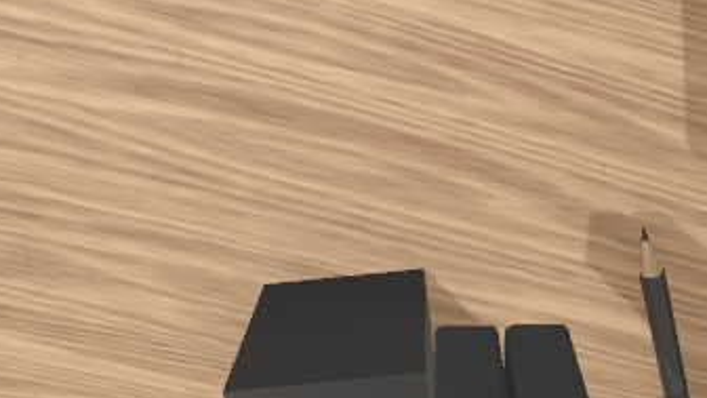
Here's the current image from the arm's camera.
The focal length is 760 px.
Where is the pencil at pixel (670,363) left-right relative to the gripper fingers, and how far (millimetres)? 71 mm right
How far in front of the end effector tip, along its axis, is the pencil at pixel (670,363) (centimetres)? 11.8 cm
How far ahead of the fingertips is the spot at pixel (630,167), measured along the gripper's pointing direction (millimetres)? 128 mm
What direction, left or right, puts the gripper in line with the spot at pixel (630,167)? right
